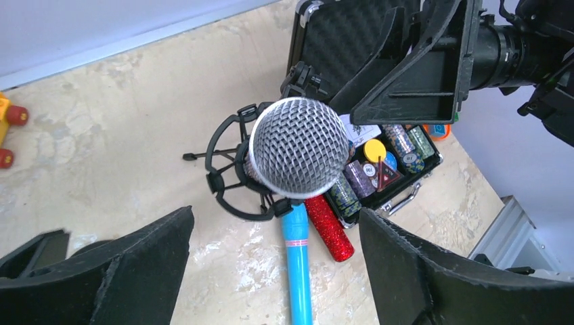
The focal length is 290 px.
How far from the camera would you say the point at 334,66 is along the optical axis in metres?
0.500

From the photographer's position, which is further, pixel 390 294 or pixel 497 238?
pixel 497 238

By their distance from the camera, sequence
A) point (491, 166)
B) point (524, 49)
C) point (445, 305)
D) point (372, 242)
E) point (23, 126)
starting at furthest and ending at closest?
point (491, 166) > point (23, 126) > point (524, 49) > point (372, 242) > point (445, 305)

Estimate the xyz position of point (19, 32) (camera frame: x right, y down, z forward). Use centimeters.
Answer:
(-37.7, -18.4, 40.1)

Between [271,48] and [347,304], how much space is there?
0.513m

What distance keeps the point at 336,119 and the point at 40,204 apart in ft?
1.461

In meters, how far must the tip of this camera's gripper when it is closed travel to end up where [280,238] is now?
0.361

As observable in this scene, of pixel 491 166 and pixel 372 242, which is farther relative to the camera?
pixel 491 166

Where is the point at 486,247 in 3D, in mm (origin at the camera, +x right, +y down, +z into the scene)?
(435, 184, 643)

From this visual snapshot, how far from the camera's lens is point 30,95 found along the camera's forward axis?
1.397 ft

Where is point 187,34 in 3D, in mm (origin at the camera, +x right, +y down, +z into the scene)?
(-197, -245, 544)

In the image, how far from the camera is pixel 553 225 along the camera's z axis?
681mm

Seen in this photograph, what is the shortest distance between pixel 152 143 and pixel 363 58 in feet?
1.308

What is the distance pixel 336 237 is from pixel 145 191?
1.027 ft

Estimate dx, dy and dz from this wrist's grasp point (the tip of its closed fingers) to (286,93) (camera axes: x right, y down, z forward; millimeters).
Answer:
(4, -85, 100)

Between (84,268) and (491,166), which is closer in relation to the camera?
(84,268)

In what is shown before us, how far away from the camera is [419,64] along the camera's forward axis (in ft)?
0.748

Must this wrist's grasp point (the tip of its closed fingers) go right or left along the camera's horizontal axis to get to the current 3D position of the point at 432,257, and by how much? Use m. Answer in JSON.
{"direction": "right", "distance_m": 0.049}

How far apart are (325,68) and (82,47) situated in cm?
40.0

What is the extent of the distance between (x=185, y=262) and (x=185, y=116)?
0.406 metres

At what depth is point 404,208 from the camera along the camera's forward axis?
1.978 feet

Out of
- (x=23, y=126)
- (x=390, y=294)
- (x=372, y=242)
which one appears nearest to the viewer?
(x=390, y=294)

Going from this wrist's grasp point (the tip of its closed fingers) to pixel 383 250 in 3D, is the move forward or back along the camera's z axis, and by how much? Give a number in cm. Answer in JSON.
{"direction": "back", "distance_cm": 3.8}

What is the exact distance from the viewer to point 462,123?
0.714m

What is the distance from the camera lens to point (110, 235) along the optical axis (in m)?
0.410

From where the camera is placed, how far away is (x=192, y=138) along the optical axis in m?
0.491

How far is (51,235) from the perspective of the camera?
163 mm
